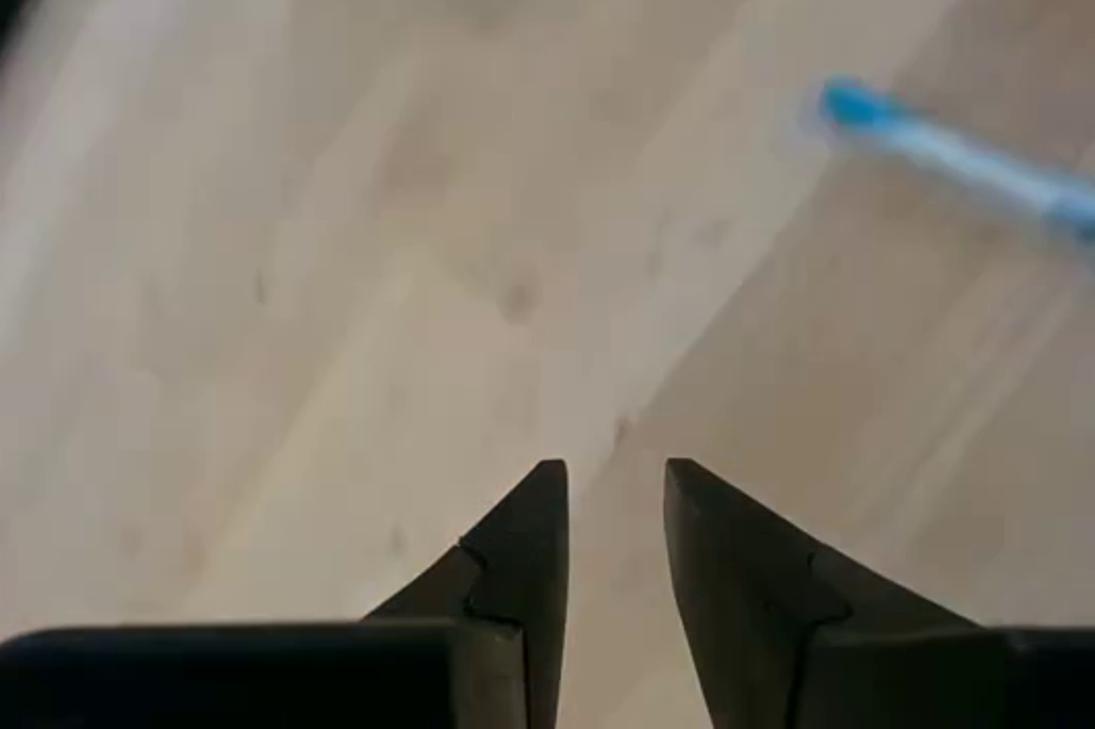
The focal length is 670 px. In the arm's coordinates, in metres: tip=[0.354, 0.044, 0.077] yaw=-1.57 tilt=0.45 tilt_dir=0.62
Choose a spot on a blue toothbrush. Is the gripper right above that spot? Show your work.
Blue toothbrush: at (1017, 179)
Where the gripper would land: (667, 435)
Gap right in the picture: about 0.087 m
Gap up in the picture: about 0.065 m
Picture right, in the arm's axes = (cos(yaw), sin(yaw)) = (cos(-1.57), sin(-1.57)) = (0.001, -1.000)
Picture up, in the arm's axes = (-sin(yaw), cos(yaw)) = (1.000, 0.001)
Move = gap right * picture right + gap up * picture up = 0.087 * (0.001, -1.000) + 0.065 * (1.000, 0.001) = (0.065, -0.087) m
New position = tip + move = (0.354, 0.044) + (0.065, -0.087) = (0.419, -0.043) m
Distance to move = sqrt(0.065^2 + (-0.087)^2) = 0.109 m
Lined up (within 0.02 m)? 0.109 >= 0.02, so no
